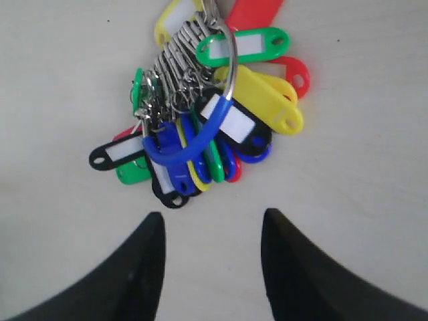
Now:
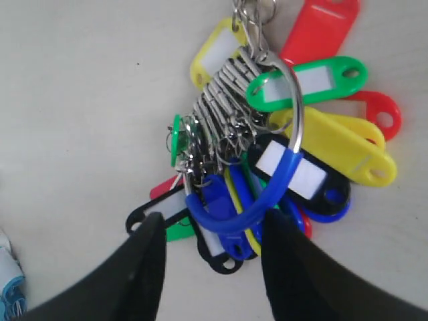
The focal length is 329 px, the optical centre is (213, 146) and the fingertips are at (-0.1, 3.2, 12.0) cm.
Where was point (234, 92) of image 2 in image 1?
[189, 52]
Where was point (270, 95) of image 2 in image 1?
[215, 53]
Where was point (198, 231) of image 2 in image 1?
[153, 174]
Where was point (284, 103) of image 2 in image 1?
[224, 61]
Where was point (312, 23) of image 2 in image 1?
out of view
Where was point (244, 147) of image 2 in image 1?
[194, 99]
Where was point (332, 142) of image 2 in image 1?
[258, 95]
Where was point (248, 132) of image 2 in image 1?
[198, 87]
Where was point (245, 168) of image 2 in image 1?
[194, 118]
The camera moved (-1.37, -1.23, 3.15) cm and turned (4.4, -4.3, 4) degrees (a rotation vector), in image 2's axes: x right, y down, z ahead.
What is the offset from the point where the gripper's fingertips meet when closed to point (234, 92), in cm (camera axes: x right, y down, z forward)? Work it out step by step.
Match in image 1: (189, 52)
Lens distortion: small
Corrected for the turn = (189, 52) rotated by (-4.4, 4.3, -4) degrees = (208, 80)
Disparity in x = 208 - 234 = -26 px
Pixels from centre = 208 - 213 = -5 px
Depth = (focal length × move right - pixels from centre × move ahead) / disparity = (329 × (-1.37) - (-5) × 3.15) / (-26) = (-450.73 - (-15.75)) / (-26) = -434.98 / (-26) = 16.7 cm
Right of the camera = (x - centre x) × depth / focal length = (234 - 213) × 16.7 / 329 = 1.1 cm
Down from the camera = (y - centre y) × depth / focal length = (92 - 146) × 16.7 / 329 = -2.7 cm
From the fingertips = (right, down, depth) - fingertips = (1.1, -2.7, 16.7) - (-0.1, 3.2, 12.0) = (1.2, -5.9, 4.7) cm
Between the fingers? no
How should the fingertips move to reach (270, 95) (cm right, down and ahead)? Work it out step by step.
Match in image 1: (215, 53)
Lens distortion: small
Corrected for the turn = (215, 53) rotated by (-4.4, 4.3, -4) degrees = (234, 79)
Disparity in x = 234 - 270 = -36 px
Pixels from centre = 234 - 213 = 21 px
Depth = (focal length × move right - pixels from centre × move ahead) / disparity = (329 × (-1.37) - 21 × 3.15) / (-36) = (-450.73 - 66.15) / (-36) = -516.88 / (-36) = 14.4 cm
Right of the camera = (x - centre x) × depth / focal length = (270 - 213) × 14.4 / 329 = 2.5 cm
Down from the camera = (y - centre y) × depth / focal length = (95 - 146) × 14.4 / 329 = -2.2 cm
From the fingertips = (right, down, depth) - fingertips = (2.5, -2.2, 14.4) - (-0.1, 3.2, 12.0) = (2.6, -5.4, 2.4) cm
Between the fingers? no
